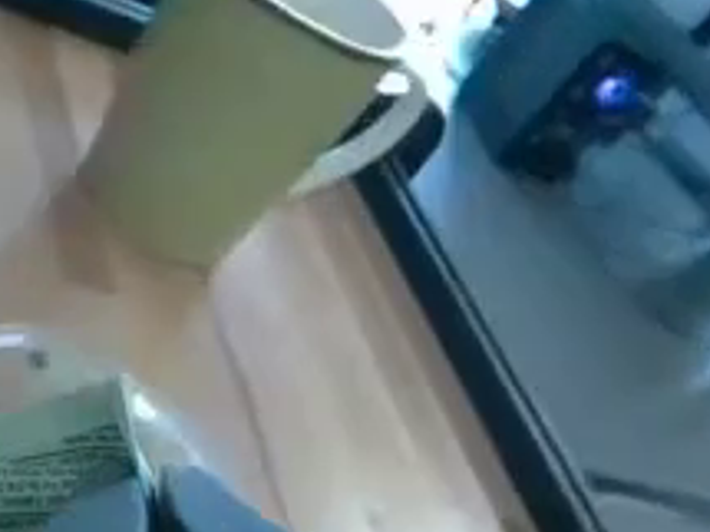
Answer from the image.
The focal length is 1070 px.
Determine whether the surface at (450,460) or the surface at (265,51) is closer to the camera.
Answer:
Between the surface at (450,460) and the surface at (265,51), the lens is nearest to the surface at (265,51).
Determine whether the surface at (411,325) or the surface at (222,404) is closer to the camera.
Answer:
Between the surface at (411,325) and the surface at (222,404), the lens is nearest to the surface at (222,404).
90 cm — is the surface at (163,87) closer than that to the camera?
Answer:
yes
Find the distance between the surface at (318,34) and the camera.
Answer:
Measured from the camera, the surface at (318,34) is 39.3 cm away.
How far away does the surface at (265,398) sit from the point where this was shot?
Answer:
The z-distance from the camera to the surface at (265,398) is 42.0 cm.
